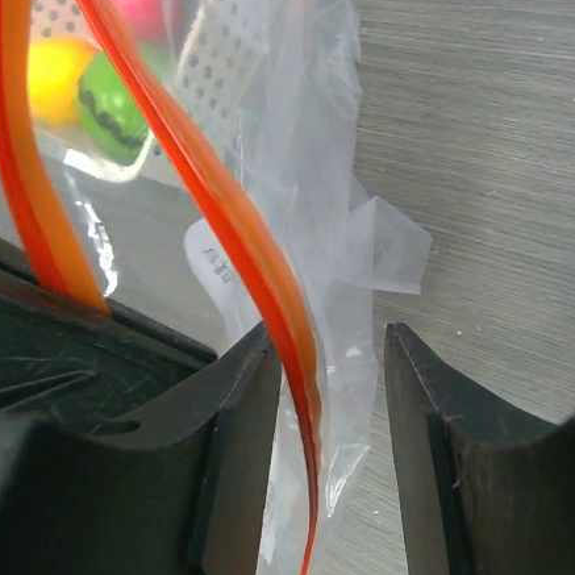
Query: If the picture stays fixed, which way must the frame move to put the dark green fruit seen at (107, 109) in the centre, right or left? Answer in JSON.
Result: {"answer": "left"}
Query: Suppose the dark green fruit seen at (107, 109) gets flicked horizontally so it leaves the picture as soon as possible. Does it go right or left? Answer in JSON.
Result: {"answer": "left"}
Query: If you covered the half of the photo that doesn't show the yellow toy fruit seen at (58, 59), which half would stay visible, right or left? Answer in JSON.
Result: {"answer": "left"}
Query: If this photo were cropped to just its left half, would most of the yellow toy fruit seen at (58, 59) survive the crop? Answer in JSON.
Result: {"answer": "yes"}
